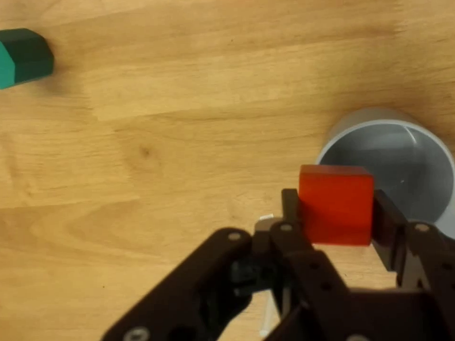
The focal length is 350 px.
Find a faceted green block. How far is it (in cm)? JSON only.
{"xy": [9, 55], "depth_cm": 24.1}
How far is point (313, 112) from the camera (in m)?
0.260
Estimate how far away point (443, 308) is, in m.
0.079
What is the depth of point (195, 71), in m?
0.262
